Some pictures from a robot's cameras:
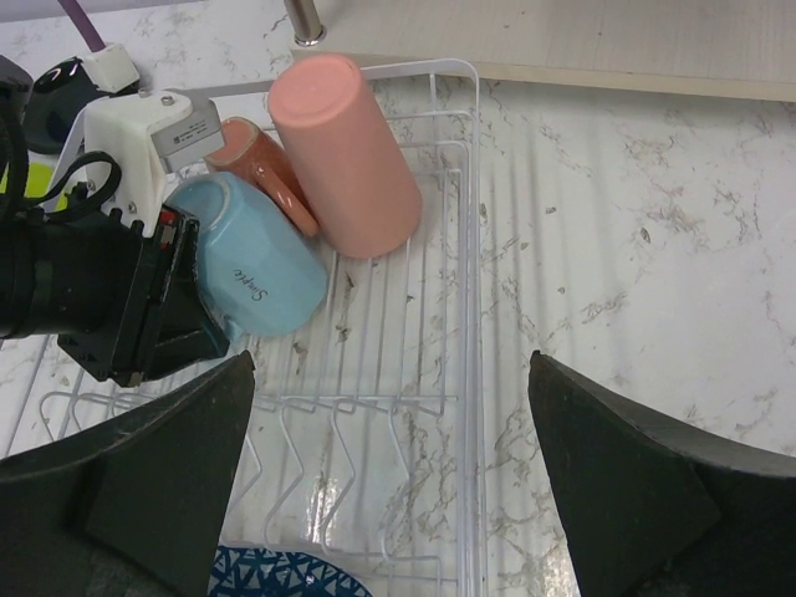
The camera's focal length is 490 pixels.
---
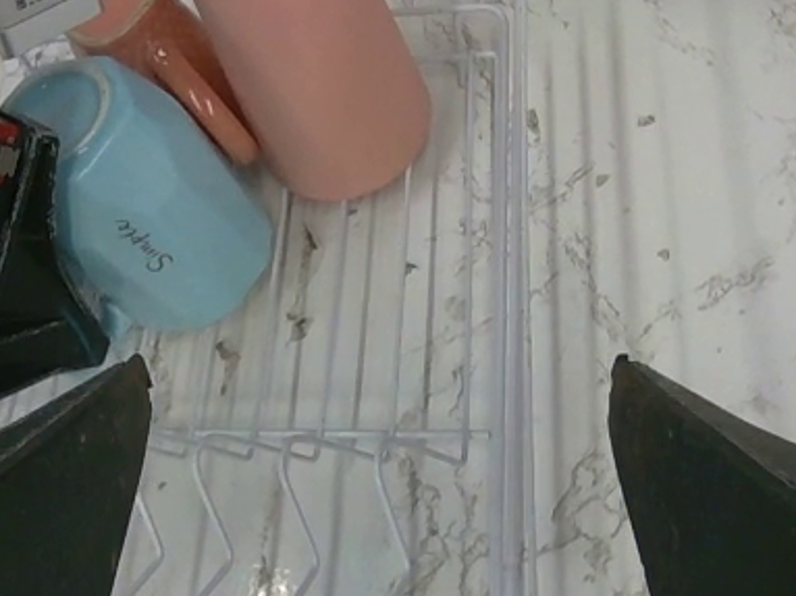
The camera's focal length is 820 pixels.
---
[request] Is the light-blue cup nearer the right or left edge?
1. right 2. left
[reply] 2. left
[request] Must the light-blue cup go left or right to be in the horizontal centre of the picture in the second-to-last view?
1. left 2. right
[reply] 2. right
